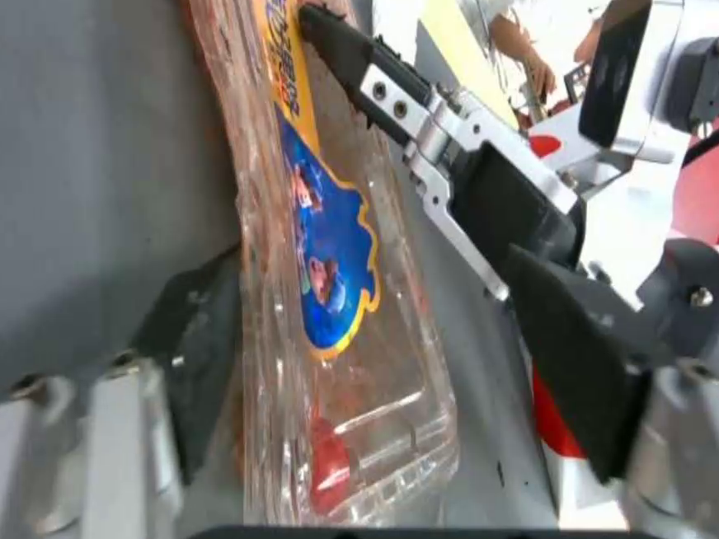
[request] From this vantage point, how far off is the spot at column 468, row 311 (m)? Return JSON.
[reply] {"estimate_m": 0.328}
[request] Q: distance between the spot at column 175, row 384 and the spot at column 255, row 27 (m)? Return JSON.
[reply] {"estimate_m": 0.112}
[request] From the camera, how far is the spot at column 97, row 105 (m)? Return JSON.
[reply] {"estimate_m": 0.126}
[request] The spot at column 523, row 236 is how far from the camera (m)? Return JSON.
[reply] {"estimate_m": 0.147}
[request] Can you tell how far the spot at column 175, row 384 is from the camera (m)? Return JSON.
[reply] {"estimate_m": 0.085}
